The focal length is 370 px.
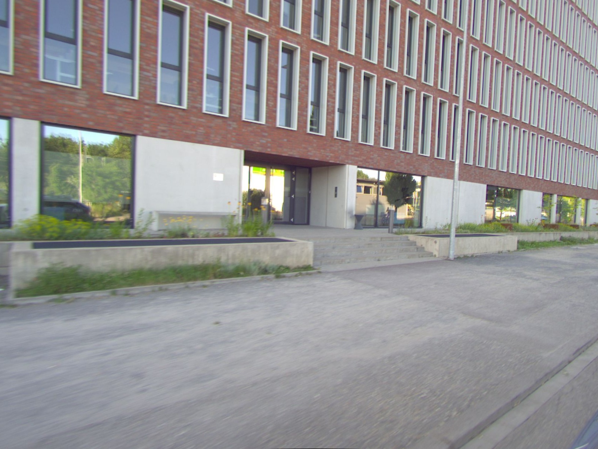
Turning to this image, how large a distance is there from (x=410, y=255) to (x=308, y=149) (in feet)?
18.1

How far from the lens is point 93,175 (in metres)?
10.3

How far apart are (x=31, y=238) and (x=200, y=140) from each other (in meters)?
5.60

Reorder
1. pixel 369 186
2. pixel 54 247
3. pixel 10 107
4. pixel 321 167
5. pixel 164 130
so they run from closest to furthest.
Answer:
pixel 54 247
pixel 10 107
pixel 164 130
pixel 321 167
pixel 369 186

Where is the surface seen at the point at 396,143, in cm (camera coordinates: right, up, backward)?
(453, 359, -1690)

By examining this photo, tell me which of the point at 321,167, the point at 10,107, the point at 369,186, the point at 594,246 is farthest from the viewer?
the point at 369,186

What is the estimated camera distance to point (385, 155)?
16.5 m

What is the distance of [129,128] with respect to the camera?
10.6 m

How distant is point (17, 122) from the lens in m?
9.17

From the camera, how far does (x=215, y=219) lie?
12149mm

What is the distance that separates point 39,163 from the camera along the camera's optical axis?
9.48 meters

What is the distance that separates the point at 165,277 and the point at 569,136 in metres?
33.0

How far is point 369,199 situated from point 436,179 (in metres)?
5.47

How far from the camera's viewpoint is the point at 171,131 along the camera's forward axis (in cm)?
1122

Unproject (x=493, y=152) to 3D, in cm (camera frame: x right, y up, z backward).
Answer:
(1193, 423, -2219)

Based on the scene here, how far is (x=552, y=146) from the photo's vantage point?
26604 millimetres

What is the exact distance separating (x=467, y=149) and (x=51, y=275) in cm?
2013

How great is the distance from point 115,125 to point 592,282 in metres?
12.6

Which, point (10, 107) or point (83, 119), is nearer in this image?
point (10, 107)

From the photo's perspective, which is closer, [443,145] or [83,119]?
[83,119]

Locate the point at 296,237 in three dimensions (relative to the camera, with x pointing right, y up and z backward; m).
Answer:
(-0.06, -0.34, -10.15)

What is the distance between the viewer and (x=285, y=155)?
1360 cm

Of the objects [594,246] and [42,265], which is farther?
[594,246]
